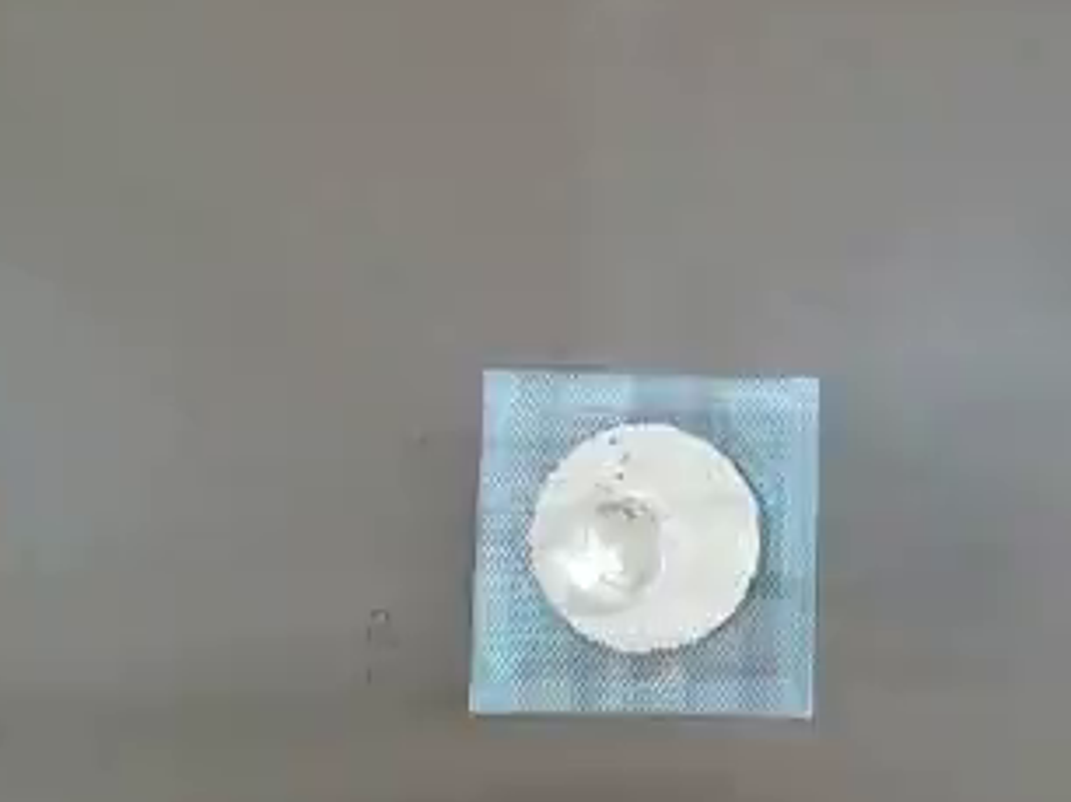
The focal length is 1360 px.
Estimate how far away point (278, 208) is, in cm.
63.1
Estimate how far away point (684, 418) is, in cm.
49.9
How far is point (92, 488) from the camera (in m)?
0.631
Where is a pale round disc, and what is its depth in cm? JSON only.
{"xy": [645, 520], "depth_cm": 49.1}
